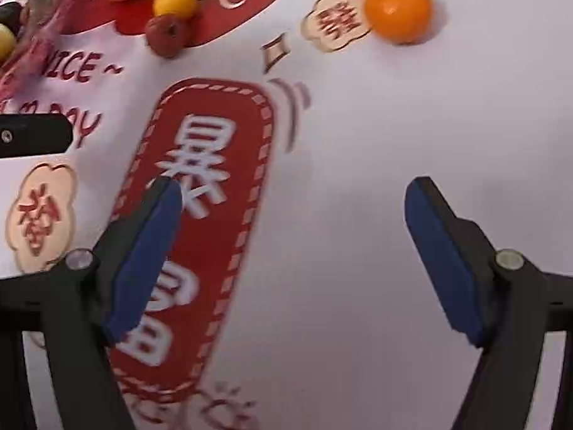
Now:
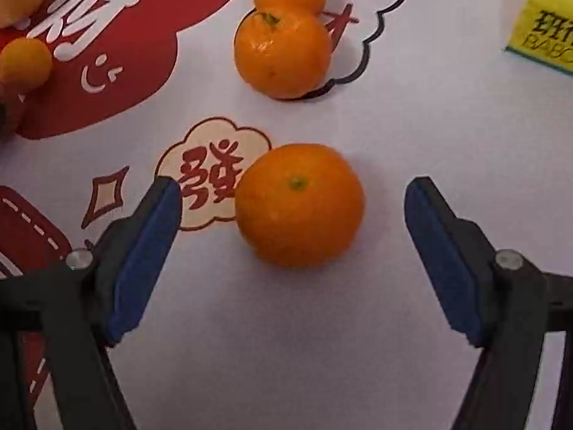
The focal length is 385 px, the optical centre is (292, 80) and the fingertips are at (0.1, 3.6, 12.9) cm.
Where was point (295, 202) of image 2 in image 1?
out of view
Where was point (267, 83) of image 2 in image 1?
out of view
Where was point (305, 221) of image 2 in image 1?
[406, 6]
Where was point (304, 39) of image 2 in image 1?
out of view
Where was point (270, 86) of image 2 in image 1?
out of view
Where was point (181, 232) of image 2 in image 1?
[333, 52]
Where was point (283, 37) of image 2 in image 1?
out of view
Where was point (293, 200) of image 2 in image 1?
out of view
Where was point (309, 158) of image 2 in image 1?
out of view
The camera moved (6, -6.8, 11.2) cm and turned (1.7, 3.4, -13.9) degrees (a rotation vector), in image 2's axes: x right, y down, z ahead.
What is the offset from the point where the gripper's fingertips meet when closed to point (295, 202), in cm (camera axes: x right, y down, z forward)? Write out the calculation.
Match in image 1: out of view, so can't triangulate
Estimated depth: about 11.8 cm
Right of the camera: about 0.1 cm
Down from the camera: about 3.9 cm
Offset = (right, down, depth) - fingertips = (0.1, 3.9, 11.8) - (0.1, 3.6, 12.9) = (0.0, 0.3, -1.1) cm
Between the fingers? yes
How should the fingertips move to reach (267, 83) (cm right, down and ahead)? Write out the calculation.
Match in image 1: out of view, so can't triangulate
Estimated depth: about 17.0 cm
Right of the camera = (x - centre x) * depth / focal length = (267 - 292) * 17.0 / 385 = -1.1 cm
Down from the camera = (y - centre y) * depth / focal length = (83 - 80) * 17.0 / 385 = 0.1 cm
Offset = (right, down, depth) - fingertips = (-1.1, 0.1, 17.0) - (0.1, 3.6, 12.9) = (-1.2, -3.5, 4.1) cm
Between the fingers? no
